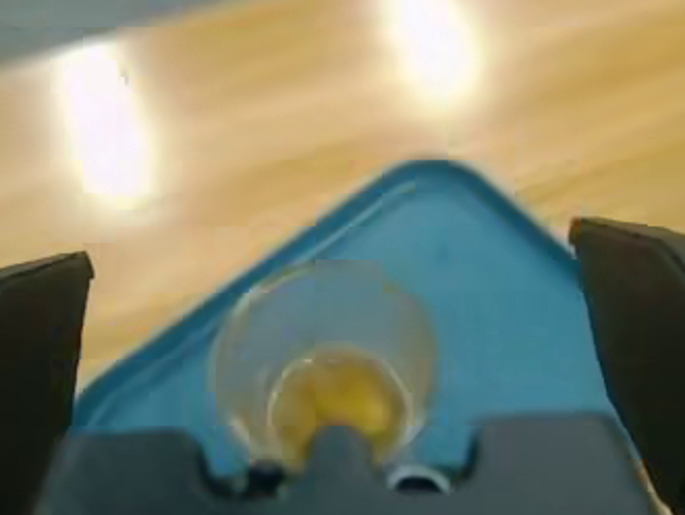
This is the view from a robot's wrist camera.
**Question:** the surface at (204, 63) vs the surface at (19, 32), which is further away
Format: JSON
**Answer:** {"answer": "surface at (19, 32)"}

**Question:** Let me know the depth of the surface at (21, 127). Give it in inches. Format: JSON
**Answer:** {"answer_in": 13.9}

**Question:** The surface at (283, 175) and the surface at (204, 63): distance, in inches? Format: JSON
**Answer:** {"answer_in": 3.7}

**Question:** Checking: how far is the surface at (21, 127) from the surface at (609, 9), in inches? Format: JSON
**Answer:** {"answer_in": 13.3}

